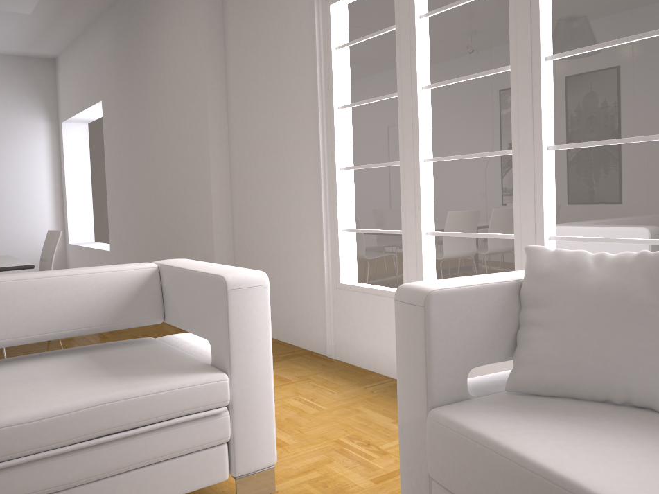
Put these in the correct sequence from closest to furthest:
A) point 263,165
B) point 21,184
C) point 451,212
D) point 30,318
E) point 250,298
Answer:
point 250,298 → point 30,318 → point 451,212 → point 263,165 → point 21,184

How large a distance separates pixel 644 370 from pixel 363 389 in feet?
6.75

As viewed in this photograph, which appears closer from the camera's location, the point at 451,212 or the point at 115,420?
the point at 115,420

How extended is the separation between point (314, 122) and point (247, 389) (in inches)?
96.2

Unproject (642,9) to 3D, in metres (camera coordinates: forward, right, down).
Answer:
(2.40, 1.23, -0.94)

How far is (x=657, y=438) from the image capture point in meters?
1.49

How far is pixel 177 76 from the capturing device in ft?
18.7

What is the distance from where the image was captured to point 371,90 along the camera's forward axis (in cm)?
379

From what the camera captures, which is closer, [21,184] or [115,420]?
[115,420]

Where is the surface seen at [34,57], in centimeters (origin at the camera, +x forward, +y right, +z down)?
(963, -467, -300)

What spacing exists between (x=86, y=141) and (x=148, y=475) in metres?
8.91

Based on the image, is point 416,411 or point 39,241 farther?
point 39,241

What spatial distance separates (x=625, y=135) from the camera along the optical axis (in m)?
2.50

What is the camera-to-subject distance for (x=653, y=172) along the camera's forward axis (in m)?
2.42

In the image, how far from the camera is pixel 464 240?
10.7 ft

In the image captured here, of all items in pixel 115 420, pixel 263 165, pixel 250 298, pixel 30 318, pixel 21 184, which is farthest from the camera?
pixel 21 184

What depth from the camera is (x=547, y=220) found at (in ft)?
9.25

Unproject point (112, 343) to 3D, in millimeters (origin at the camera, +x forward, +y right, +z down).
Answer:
(2650, -932, 416)

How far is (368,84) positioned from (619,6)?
5.32ft

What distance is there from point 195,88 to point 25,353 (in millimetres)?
2586

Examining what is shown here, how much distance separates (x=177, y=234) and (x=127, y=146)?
1701mm

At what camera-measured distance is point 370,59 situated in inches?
149

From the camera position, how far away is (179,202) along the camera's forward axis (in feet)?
19.3
